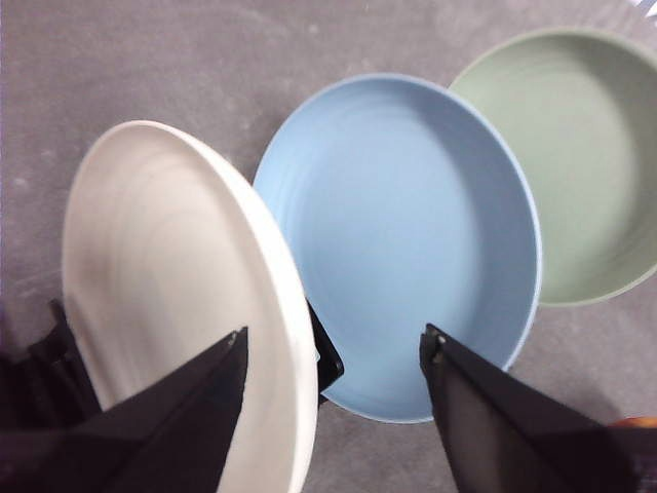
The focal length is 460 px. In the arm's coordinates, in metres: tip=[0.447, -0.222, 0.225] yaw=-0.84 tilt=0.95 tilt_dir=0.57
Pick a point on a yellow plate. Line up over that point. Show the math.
Yellow plate: pixel (169, 298)
Spot straight below the gripper: (324, 361)
Offset right in the image ≈ -0.064 m
Offset up in the image ≈ 0.057 m
Image right, in the arm's axes = (cos(yaw), sin(yaw)) = (cos(-0.84), sin(-0.84)) = (0.667, -0.745)
Image up, in the arm's axes = (-sin(yaw), cos(yaw)) = (0.745, 0.667)
Move = offset right × image right + offset up × image up = -0.064 × (0.667, -0.745) + 0.057 × (0.745, 0.667) = (0.000, 0.086) m
Target = tip + move = (0.447, -0.222) + (0.000, 0.086) = (0.447, -0.136) m
Length of the move = √(0.000² + 0.086²) = 0.086 m
Lined up before moving (within 0.02 m)? 0.086 ≥ 0.02, so no
